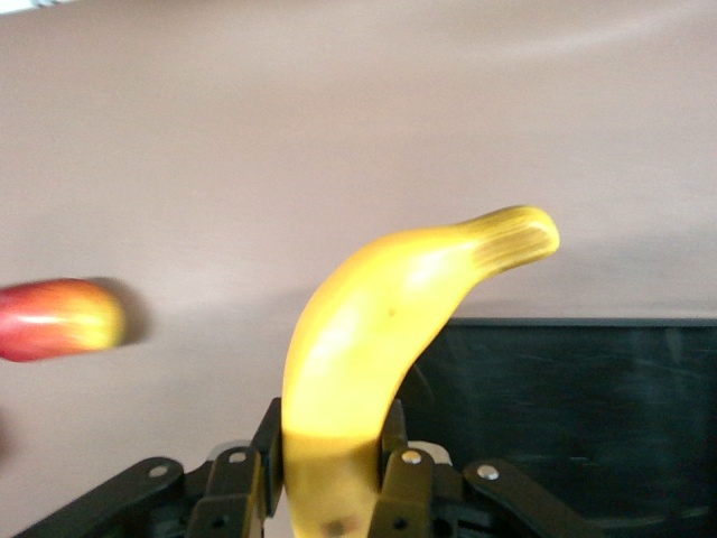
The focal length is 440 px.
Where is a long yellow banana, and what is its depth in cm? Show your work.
Location: (366, 324)
Opposite edges: (287, 494), (468, 221)
Apparent span = sqrt((468 - 287)^2 + (494 - 221)^2) = 328 px
Actual span: about 10.3 cm
Distance from the camera = focal length * actual span / apparent span = 440 * 10.3 / 328 = 13.8 cm
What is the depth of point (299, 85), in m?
0.354
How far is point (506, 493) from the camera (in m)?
0.102
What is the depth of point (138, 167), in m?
0.369
